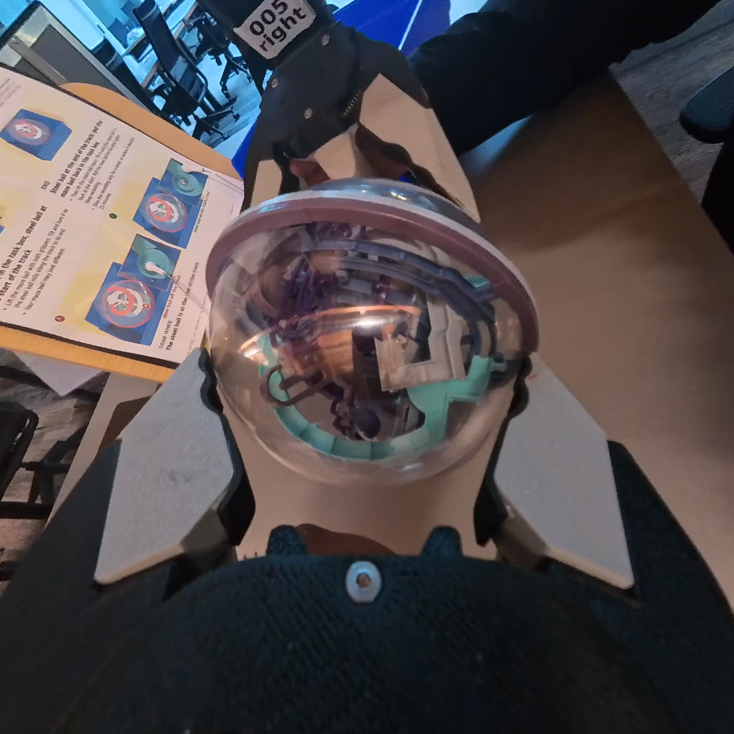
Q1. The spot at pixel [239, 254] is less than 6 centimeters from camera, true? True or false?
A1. False

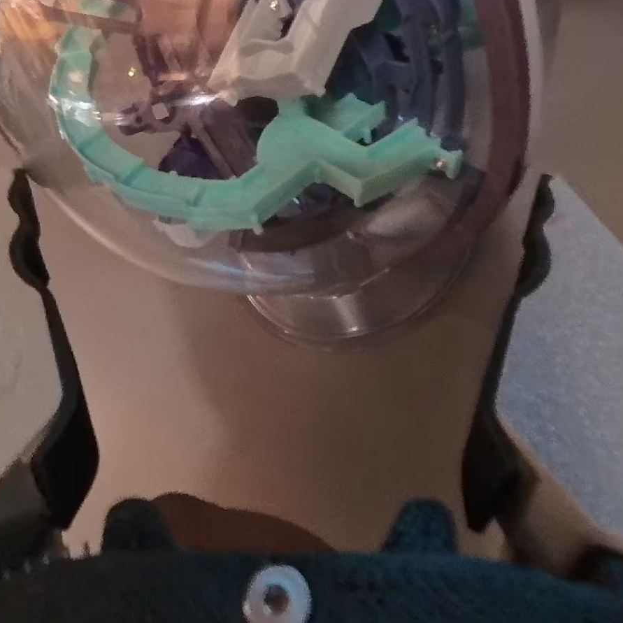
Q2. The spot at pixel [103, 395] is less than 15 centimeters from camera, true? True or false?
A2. False

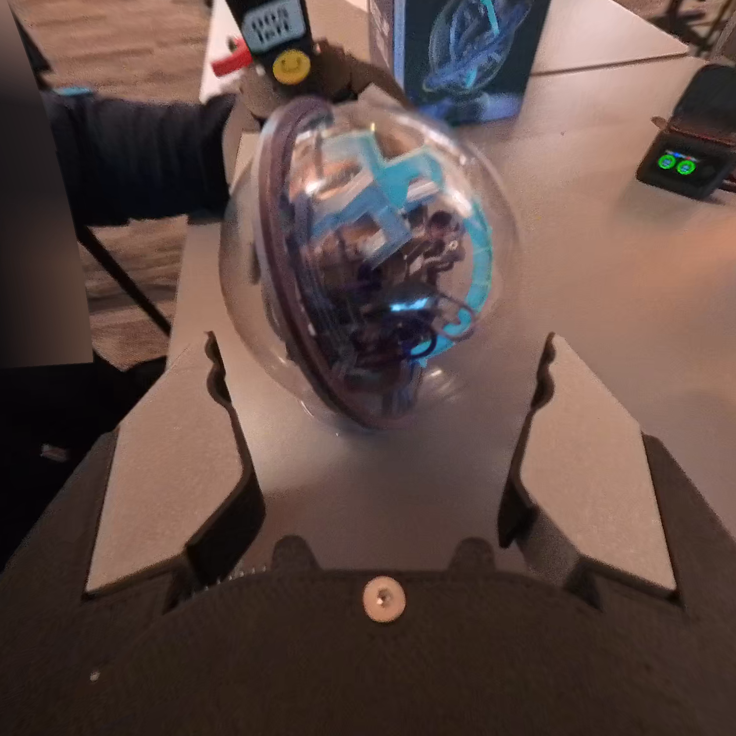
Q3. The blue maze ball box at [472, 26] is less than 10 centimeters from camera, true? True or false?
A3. False

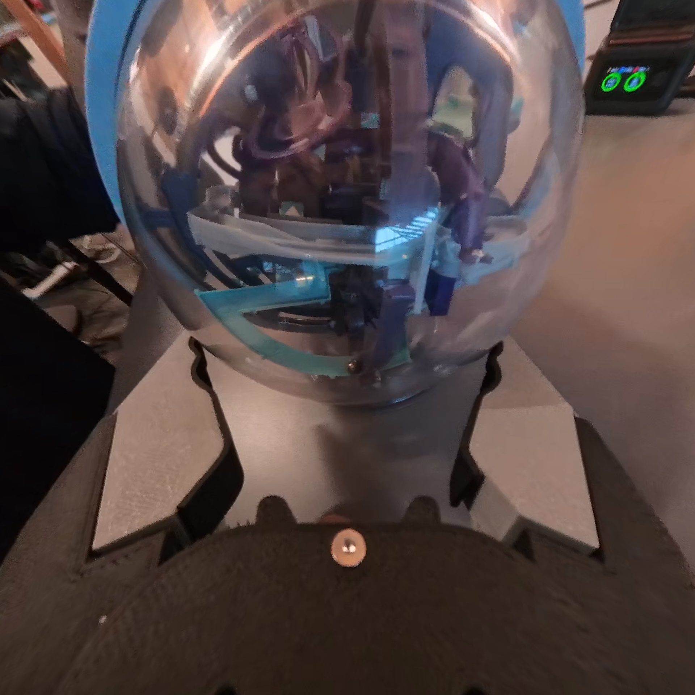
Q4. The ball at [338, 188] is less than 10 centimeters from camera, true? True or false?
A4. True

